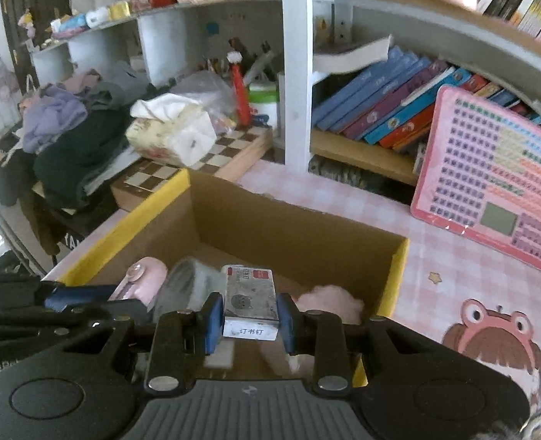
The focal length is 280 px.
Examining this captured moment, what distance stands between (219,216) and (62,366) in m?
0.28

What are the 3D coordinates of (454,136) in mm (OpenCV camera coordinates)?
(286, -130, 365)

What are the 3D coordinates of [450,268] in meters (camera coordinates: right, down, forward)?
(0.260, 0.066, 0.351)

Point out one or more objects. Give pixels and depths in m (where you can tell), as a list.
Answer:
- pink toy tablet [493,175]
- grey tape roll [188,283]: 0.242 m
- yellow cardboard box [398,275]: 0.201 m
- pink plush toy [331,300]: 0.247 m
- knife [142,279]: 0.178 m
- small staple box [251,302]: 0.131 m

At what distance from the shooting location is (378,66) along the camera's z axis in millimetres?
422

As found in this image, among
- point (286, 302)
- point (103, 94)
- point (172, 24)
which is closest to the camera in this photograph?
point (286, 302)

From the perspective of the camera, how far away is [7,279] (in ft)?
0.42

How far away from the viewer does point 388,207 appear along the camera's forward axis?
44.4 centimetres

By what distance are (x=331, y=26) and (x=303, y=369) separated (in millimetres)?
672

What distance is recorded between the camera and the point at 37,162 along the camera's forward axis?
44.6cm

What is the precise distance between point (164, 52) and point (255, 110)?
34.0 centimetres

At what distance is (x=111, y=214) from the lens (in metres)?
0.44

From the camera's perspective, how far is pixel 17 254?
2.570ft

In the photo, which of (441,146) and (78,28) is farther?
(78,28)

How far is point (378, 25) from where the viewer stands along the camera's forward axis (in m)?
0.51

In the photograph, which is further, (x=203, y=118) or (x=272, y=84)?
(x=272, y=84)

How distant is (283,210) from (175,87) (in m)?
0.45

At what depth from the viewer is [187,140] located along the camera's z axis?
1.348 ft
